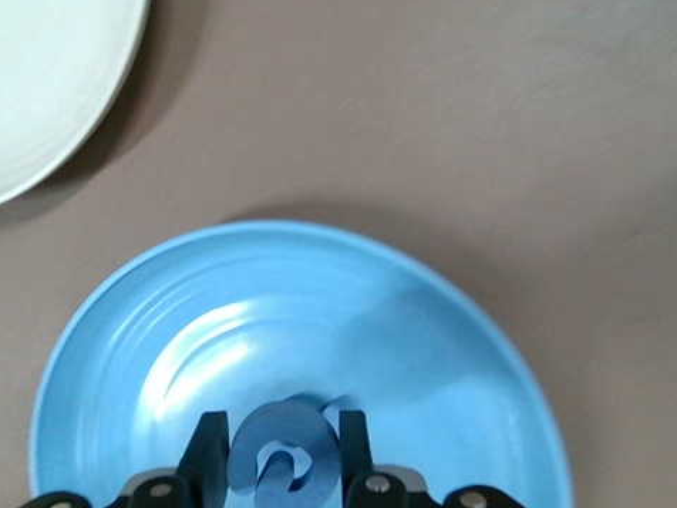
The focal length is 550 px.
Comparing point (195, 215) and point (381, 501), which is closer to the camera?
point (381, 501)

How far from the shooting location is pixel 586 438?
0.646 feet

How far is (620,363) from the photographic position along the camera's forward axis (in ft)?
0.631

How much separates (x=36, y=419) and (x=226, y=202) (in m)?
0.111

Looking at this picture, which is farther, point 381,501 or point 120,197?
point 120,197

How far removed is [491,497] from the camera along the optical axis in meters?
0.111

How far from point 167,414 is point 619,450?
168 mm

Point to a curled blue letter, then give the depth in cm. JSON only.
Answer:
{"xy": [285, 461], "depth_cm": 14.3}

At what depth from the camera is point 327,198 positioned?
0.658 feet

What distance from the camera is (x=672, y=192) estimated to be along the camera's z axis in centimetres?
18.2

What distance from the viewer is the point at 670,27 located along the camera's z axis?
0.176m

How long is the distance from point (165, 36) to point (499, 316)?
161 millimetres

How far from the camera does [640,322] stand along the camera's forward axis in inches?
7.46

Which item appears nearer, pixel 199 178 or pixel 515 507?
pixel 515 507

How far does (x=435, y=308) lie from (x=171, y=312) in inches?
3.88

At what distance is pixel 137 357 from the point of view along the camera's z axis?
214 mm

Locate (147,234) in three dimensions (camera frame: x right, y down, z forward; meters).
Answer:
(-0.076, -0.008, 0.216)

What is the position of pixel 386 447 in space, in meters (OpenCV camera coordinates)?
(0.017, 0.071, 0.206)
